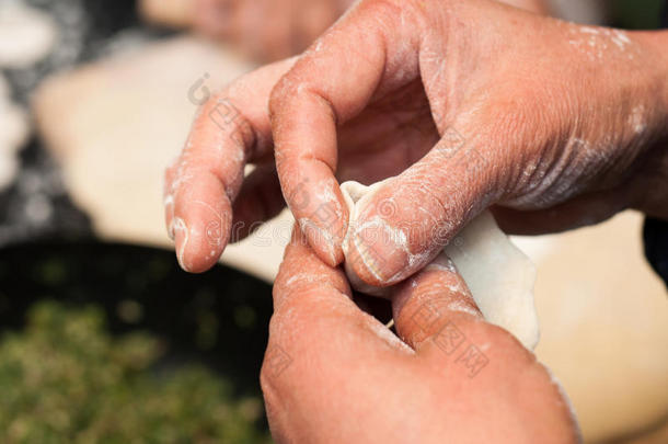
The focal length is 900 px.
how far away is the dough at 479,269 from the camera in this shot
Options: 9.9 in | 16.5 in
9.9 in
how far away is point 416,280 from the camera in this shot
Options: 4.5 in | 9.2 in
9.2 in
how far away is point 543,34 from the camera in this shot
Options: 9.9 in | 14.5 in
9.9 in
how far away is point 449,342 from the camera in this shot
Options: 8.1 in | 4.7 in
8.1 in
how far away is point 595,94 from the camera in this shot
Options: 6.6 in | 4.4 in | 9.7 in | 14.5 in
9.7 in
